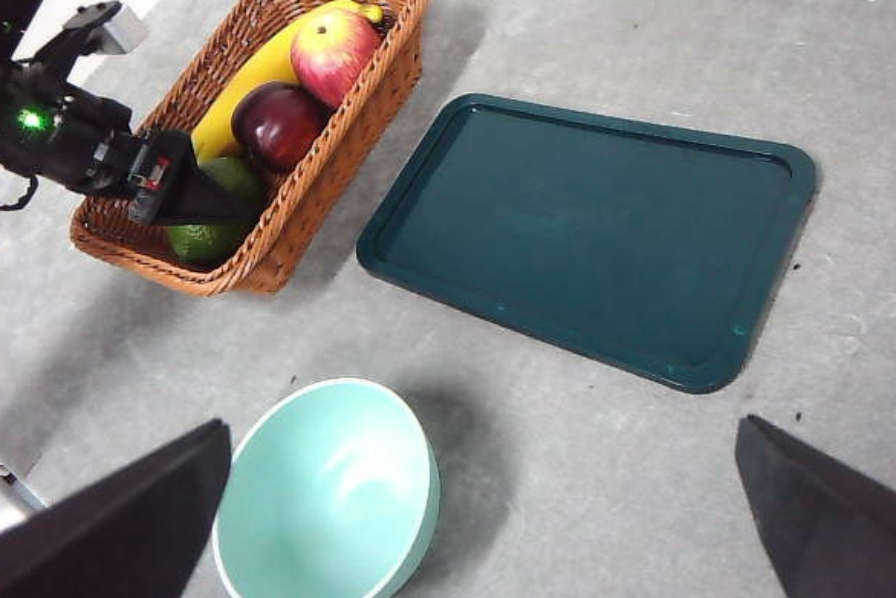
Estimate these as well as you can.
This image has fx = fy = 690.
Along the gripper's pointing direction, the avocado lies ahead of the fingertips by 34.5 centimeters.
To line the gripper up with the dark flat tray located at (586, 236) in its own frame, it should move 6.4 centimeters right and 6.1 centimeters down.
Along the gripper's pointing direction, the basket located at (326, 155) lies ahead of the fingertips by 35.3 centimeters.
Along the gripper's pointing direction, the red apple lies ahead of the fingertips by 41.8 centimeters.
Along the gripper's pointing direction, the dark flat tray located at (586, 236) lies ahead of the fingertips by 30.2 centimeters.
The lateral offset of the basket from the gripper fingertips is 10.4 centimeters left.
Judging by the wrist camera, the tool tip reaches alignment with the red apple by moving up.
